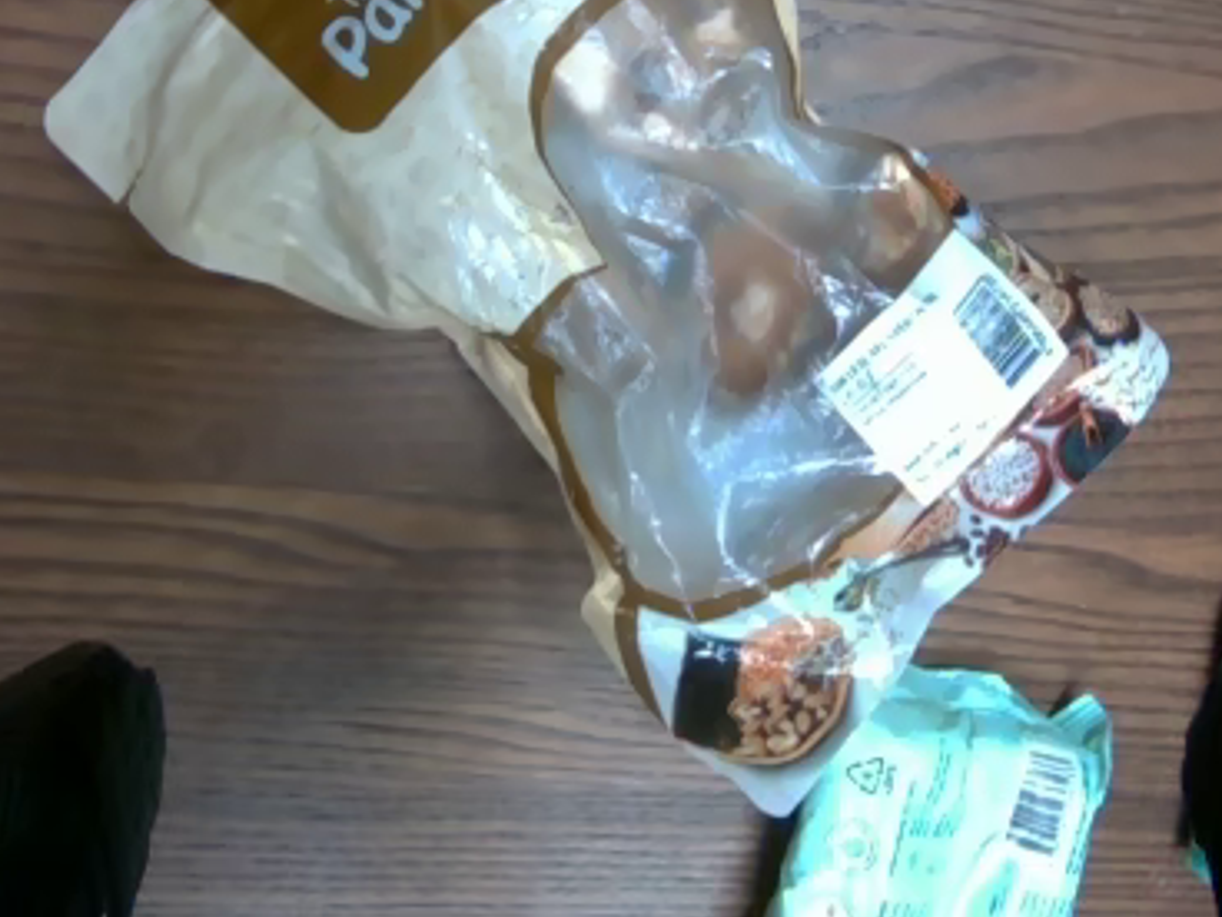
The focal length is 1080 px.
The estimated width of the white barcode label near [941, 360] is 4.8 cm.
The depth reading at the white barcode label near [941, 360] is 23.1 cm.
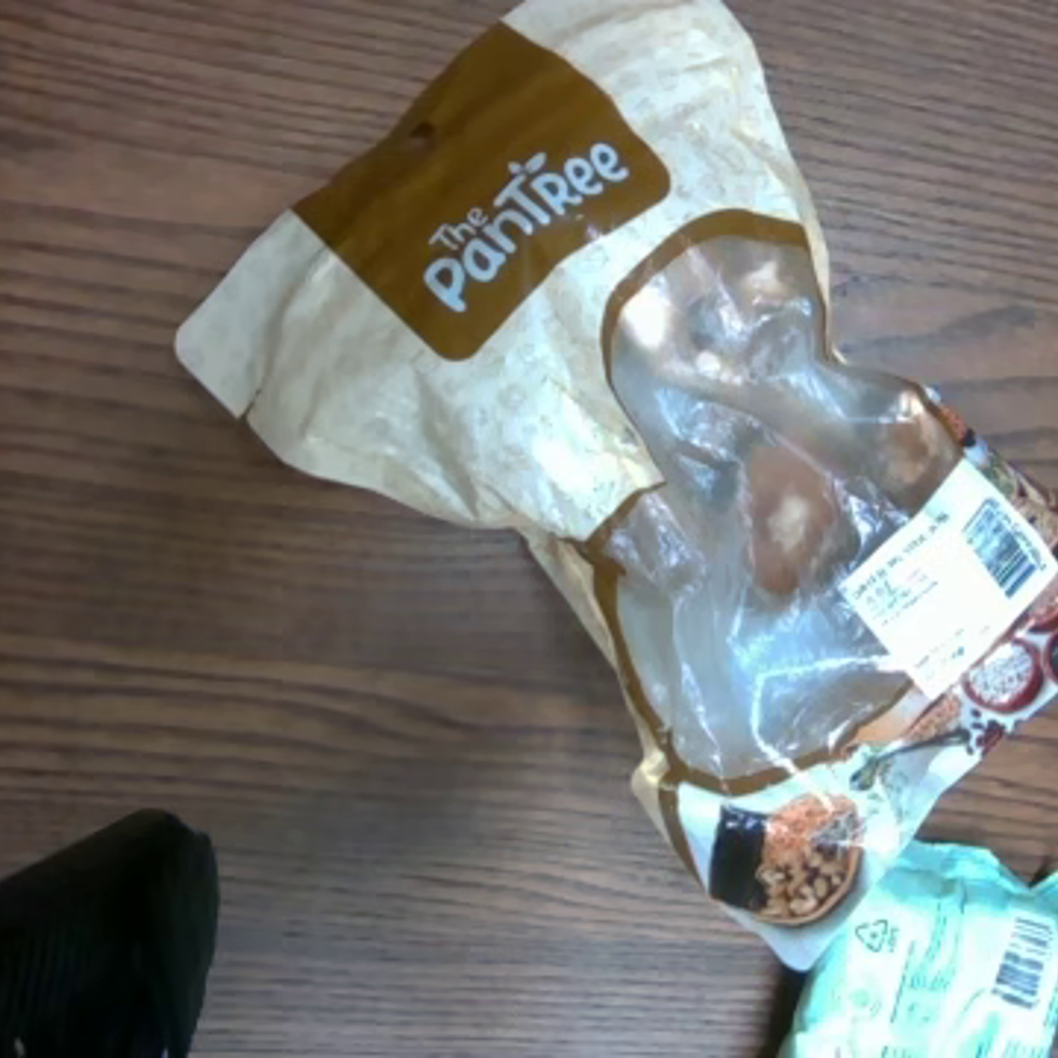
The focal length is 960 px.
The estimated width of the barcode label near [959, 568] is 4.7 cm.
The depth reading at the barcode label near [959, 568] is 23.5 cm.
